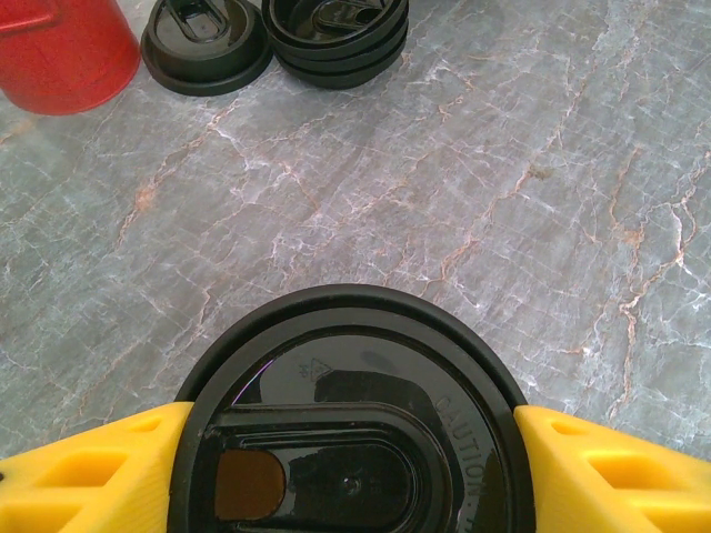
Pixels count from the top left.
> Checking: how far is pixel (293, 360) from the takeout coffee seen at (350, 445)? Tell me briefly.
Roughly 2.1 cm in a straight line.
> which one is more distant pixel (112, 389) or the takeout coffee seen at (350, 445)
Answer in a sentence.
Pixel (112, 389) is further.
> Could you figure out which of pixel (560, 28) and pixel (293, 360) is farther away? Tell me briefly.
pixel (560, 28)
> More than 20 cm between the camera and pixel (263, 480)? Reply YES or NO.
NO
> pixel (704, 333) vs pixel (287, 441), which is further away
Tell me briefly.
Pixel (704, 333), by depth.
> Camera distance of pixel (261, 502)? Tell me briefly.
8.5 cm from the camera.
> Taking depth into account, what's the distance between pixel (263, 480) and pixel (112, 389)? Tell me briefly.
Around 16.2 cm, point to point.
